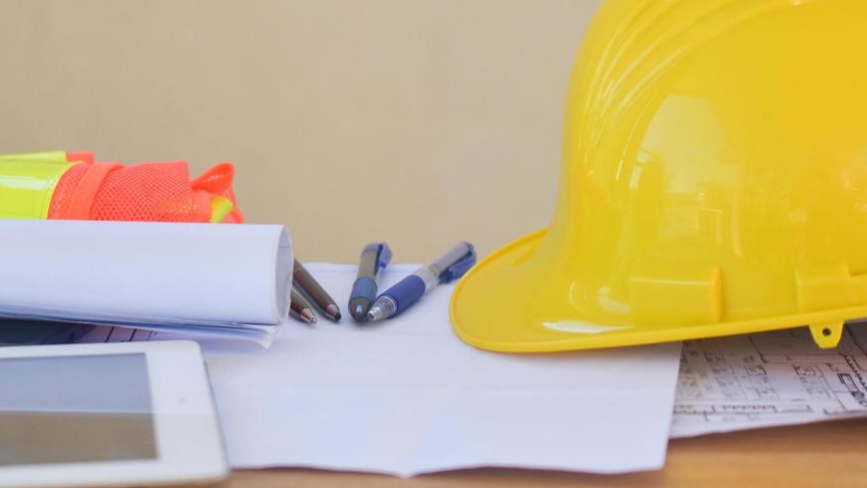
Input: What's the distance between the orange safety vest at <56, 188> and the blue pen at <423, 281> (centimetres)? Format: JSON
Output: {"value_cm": 17.3}
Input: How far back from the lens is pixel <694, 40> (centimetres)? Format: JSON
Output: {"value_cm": 66.8}
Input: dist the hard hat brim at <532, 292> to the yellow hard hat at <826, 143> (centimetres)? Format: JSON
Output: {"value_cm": 14.9}
